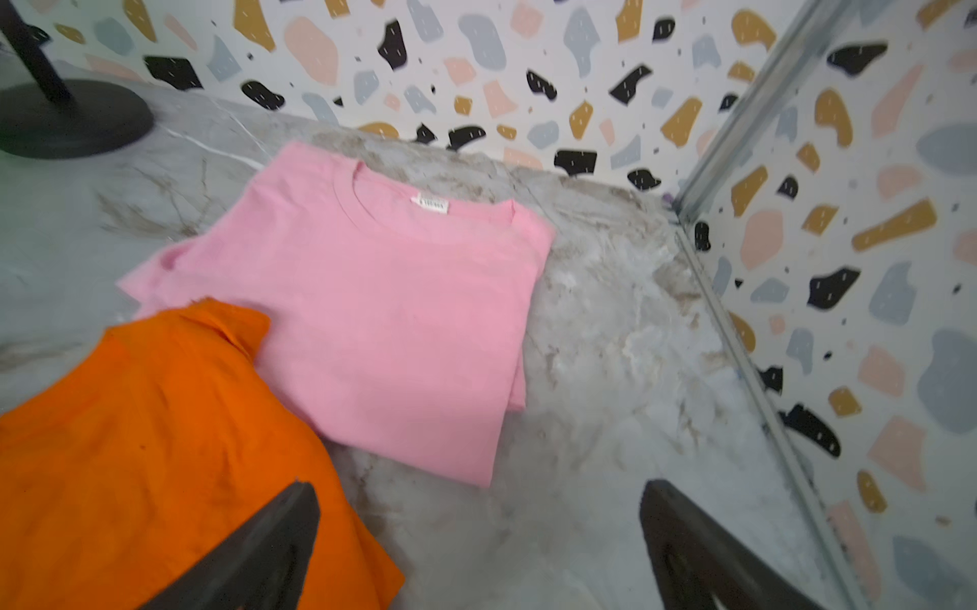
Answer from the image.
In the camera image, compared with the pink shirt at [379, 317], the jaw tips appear lower.
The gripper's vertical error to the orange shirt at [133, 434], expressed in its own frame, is 0.04 m down.
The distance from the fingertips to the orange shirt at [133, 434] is 0.19 m.
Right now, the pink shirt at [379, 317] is 0.18 m from the gripper tips.
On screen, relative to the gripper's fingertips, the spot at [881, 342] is higher.
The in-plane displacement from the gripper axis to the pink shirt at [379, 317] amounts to 0.08 m left and 0.03 m down.
